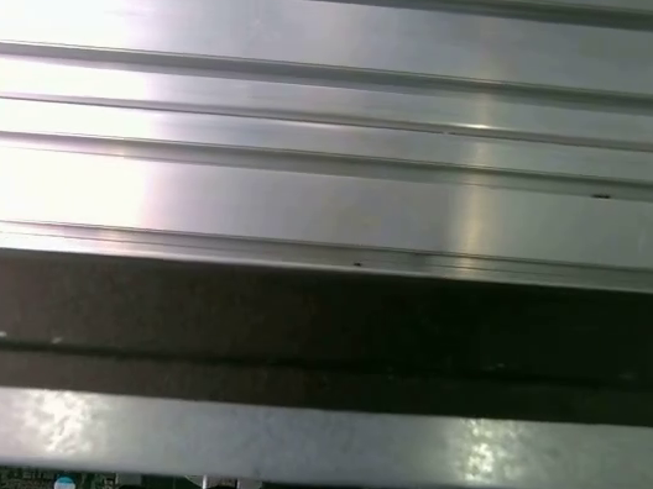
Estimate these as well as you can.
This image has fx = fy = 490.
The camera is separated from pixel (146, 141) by 21.5 centimeters.
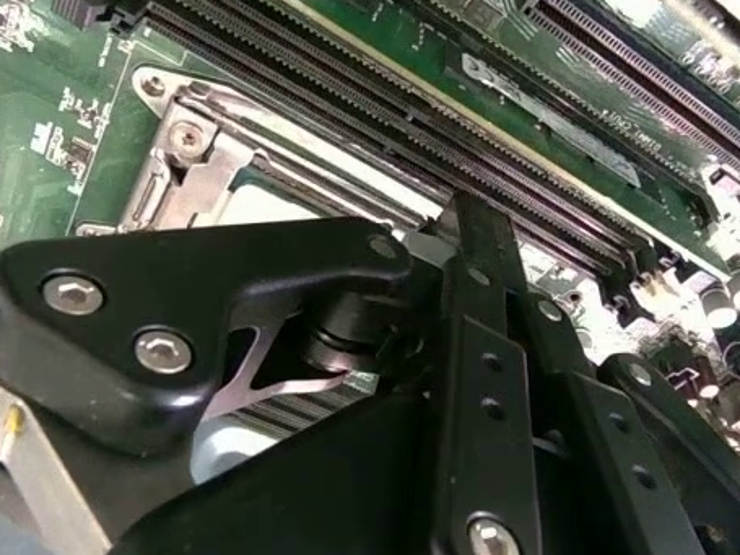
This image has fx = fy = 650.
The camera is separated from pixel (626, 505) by 7.3 centimeters.
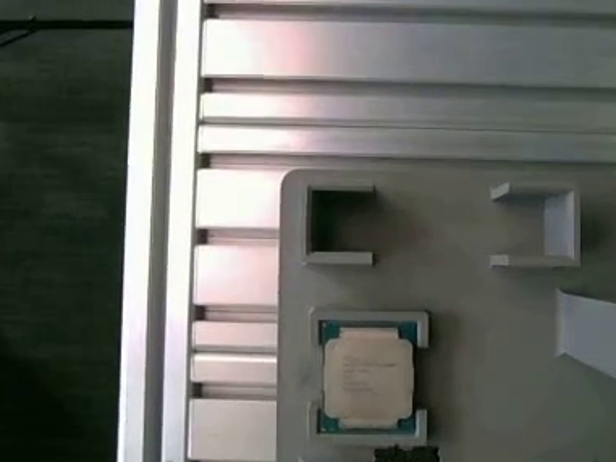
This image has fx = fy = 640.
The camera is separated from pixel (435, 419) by 32.0 centimeters.
